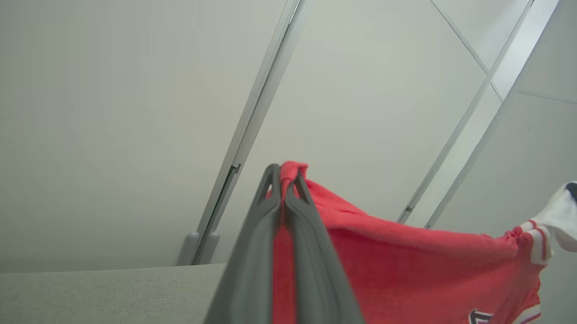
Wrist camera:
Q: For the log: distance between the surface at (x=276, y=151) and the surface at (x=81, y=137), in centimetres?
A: 48.8 cm
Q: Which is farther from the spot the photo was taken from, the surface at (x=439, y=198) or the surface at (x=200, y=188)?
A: The surface at (x=439, y=198)
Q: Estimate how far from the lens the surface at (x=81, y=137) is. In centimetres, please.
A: 47.9 cm
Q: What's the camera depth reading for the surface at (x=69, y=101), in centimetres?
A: 44.6 cm
